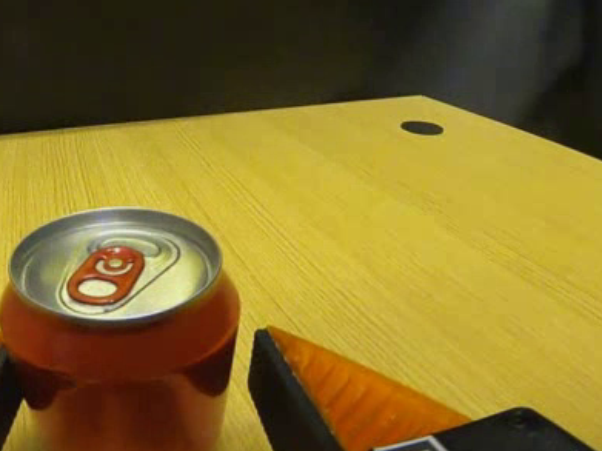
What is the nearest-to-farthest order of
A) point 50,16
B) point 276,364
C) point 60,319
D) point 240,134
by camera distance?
point 60,319, point 276,364, point 50,16, point 240,134

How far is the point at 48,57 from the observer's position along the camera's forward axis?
409 millimetres

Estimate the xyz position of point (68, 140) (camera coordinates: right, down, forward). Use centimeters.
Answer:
(-23.7, -9.6, 45.6)

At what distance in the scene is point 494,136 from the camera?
1.938ft

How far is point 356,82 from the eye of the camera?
628mm

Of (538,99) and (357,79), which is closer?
(357,79)

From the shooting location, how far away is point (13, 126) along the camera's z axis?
441 millimetres

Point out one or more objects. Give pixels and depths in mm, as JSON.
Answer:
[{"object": "wooden desk", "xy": [476, 254], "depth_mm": 331}, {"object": "red pop can", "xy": [119, 391], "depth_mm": 104}]

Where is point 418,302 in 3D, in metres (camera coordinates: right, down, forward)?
(0.070, 0.052, 0.284)

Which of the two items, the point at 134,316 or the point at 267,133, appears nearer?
the point at 134,316

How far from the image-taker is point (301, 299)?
0.28 m

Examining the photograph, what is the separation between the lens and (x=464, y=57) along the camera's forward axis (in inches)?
27.84

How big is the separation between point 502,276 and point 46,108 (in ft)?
1.50

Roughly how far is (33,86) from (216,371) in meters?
0.44

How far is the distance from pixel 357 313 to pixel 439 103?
1.695ft

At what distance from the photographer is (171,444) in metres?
0.12

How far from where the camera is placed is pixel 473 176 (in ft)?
1.54

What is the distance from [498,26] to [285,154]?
0.50 m
